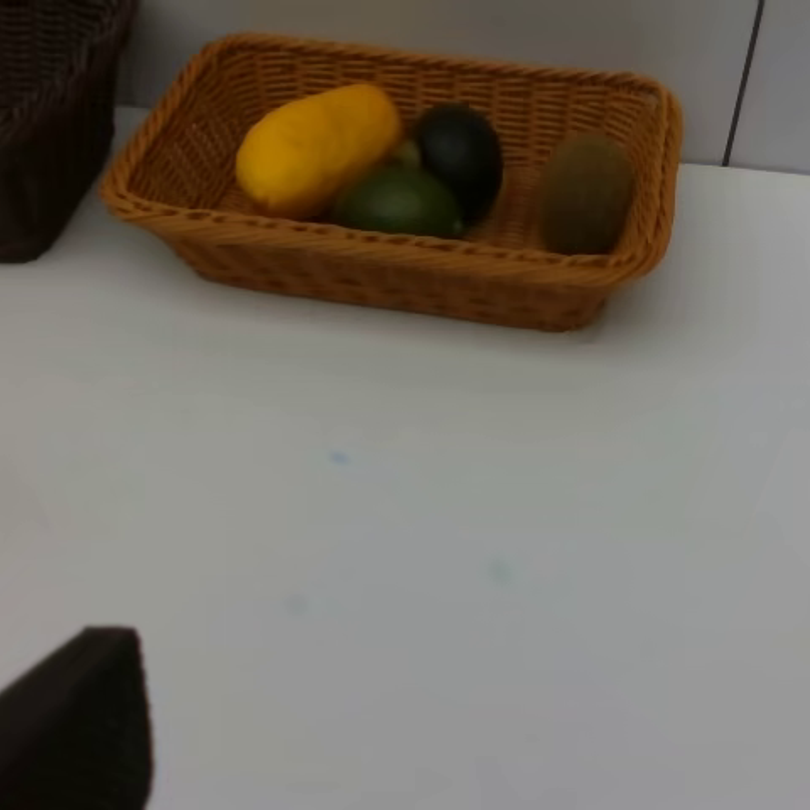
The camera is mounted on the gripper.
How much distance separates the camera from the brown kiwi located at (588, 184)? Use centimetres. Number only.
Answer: 55.8
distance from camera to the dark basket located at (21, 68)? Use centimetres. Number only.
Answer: 67.5
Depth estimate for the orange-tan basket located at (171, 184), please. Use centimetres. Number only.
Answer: 58.0
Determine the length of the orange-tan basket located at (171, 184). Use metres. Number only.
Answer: 0.296
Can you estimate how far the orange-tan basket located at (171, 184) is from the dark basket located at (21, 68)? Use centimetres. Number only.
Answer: 18.5
